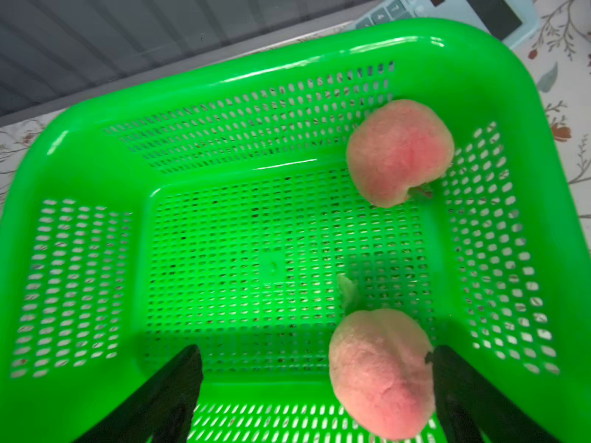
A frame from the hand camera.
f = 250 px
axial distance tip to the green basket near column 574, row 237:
4.0 centimetres
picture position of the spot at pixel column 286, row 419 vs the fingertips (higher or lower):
Lower
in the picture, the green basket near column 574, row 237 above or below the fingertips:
Above
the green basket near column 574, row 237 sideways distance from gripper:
Right: 12.1 centimetres
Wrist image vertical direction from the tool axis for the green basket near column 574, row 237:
Up
